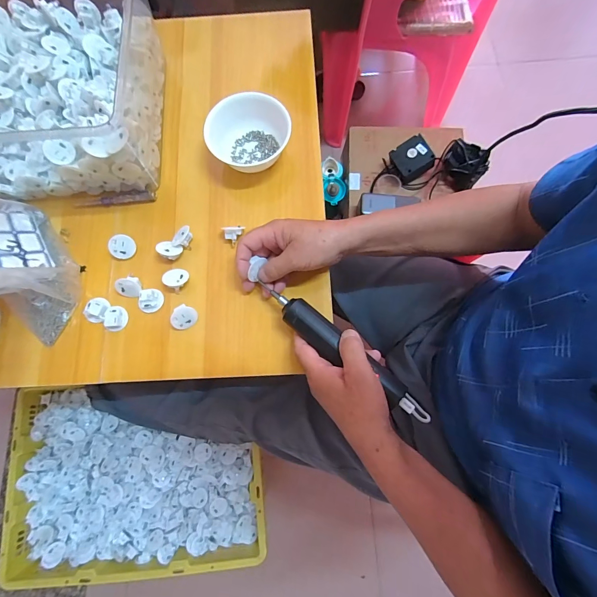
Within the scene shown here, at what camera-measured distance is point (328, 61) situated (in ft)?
2.770

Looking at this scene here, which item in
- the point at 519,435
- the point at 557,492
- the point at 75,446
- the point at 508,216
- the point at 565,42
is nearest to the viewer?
the point at 557,492

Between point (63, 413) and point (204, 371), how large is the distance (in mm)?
479

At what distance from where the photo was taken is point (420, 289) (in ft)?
1.673

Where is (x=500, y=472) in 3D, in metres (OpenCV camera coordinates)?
(0.178, 0.154, 0.289)

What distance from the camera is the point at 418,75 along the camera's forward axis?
3.683ft

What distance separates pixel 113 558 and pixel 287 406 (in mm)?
475

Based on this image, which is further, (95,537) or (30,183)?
(95,537)

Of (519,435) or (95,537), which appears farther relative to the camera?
(95,537)

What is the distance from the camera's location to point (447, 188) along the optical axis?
764 mm

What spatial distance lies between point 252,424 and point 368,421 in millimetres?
228

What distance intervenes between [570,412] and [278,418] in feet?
1.110

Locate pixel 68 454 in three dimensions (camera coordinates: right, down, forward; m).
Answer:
(-0.455, 0.307, 0.648)

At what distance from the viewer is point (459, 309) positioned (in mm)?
483

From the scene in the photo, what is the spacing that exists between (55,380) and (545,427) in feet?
1.734

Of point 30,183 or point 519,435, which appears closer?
point 519,435

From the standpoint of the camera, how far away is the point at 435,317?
48.7cm

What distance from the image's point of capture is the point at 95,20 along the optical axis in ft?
1.537

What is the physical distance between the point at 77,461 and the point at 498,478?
71.9 cm

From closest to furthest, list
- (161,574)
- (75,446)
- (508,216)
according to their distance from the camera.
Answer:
(508,216) < (161,574) < (75,446)

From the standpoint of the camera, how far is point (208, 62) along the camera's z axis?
1.907 feet

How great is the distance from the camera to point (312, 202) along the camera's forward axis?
49.2 cm

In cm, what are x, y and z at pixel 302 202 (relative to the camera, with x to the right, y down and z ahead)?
(0.6, -14.4, 49.1)
